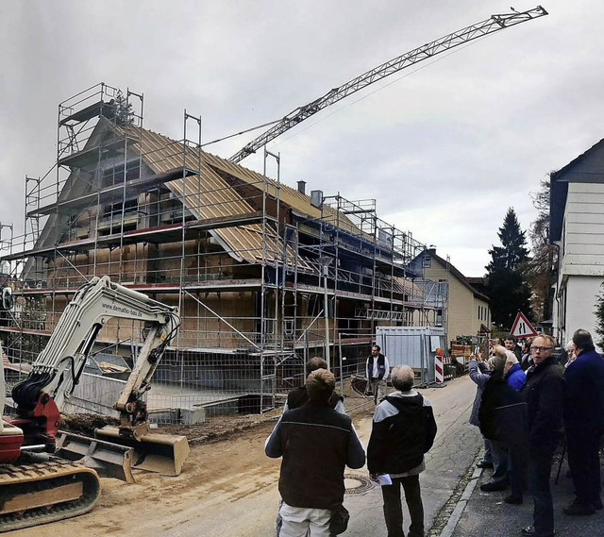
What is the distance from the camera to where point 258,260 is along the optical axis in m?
15.8

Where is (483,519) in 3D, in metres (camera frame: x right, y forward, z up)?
(1.86, 5.82, -2.57)

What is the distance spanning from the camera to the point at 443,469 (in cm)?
822

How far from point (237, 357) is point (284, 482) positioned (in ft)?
39.4

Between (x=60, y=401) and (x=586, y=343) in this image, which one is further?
(x=60, y=401)

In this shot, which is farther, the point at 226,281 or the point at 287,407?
the point at 226,281

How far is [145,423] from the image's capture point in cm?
909

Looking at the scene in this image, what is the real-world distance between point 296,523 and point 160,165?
17224mm

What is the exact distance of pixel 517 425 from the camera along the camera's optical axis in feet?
20.4

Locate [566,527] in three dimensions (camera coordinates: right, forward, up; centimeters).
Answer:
(252, 541, -246)

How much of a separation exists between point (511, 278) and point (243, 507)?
50.4 meters

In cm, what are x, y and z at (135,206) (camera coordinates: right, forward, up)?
(-591, 2017, 221)

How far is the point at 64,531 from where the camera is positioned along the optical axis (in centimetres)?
625

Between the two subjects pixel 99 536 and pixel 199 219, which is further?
pixel 199 219

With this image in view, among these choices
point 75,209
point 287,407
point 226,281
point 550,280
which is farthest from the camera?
point 550,280

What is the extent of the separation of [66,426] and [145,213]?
9.75 meters

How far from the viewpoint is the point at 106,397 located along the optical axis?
11930 mm

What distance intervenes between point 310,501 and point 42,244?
2375 cm

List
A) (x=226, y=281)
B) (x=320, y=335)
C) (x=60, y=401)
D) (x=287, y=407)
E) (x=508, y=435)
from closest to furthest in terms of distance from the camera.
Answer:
(x=287, y=407)
(x=508, y=435)
(x=60, y=401)
(x=226, y=281)
(x=320, y=335)

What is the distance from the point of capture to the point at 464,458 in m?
8.88

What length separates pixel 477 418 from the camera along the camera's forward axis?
7711 mm

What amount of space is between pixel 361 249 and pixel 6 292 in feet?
58.5

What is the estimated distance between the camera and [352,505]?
263 inches
